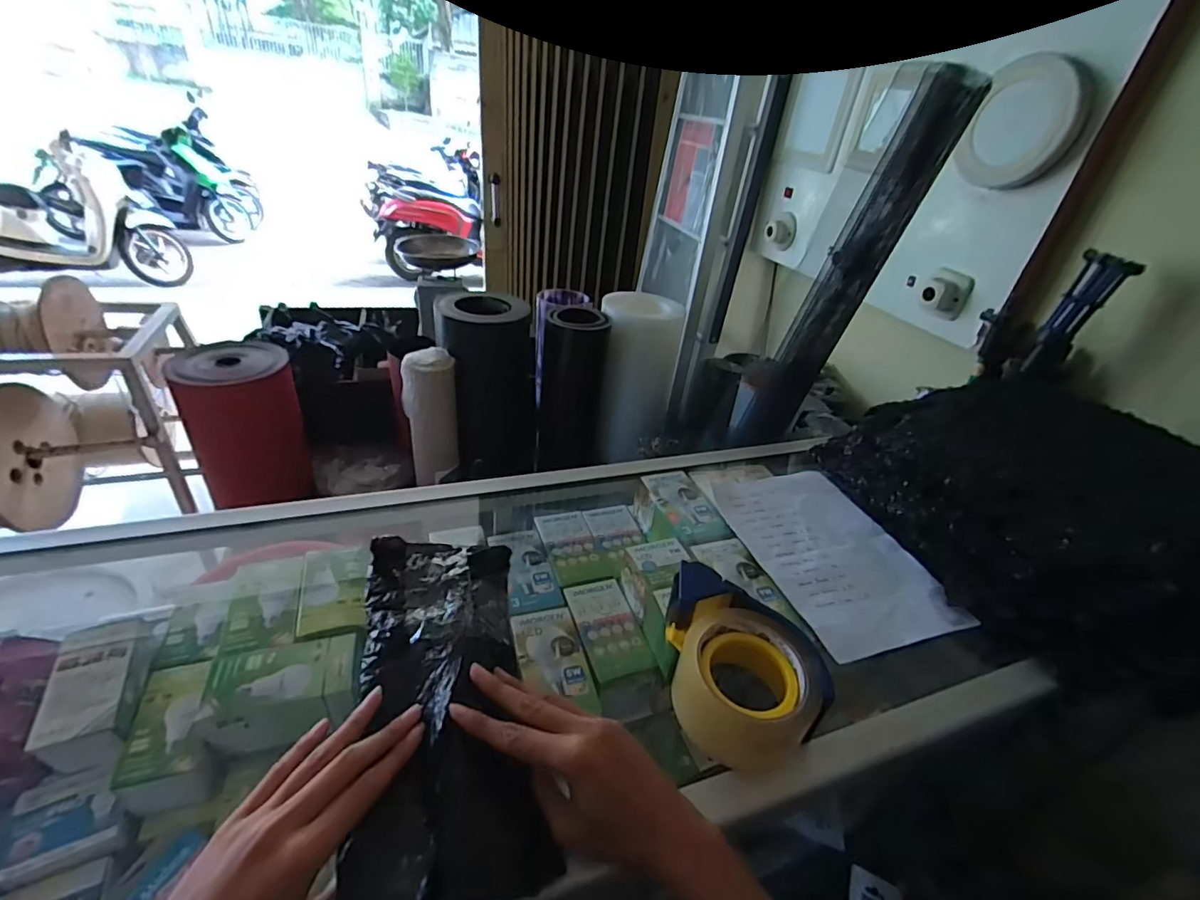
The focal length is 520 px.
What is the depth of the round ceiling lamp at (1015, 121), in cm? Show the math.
Edges: (1061, 54), (989, 189)
Real size ~ 26.8 cm
Apparent size = sqrt((1061 - 989)**2 + (189 - 54)**2) = 153 px
Depth = focal length * real size / apparent size = 520 * 26.8 / 153 = 91.1 cm
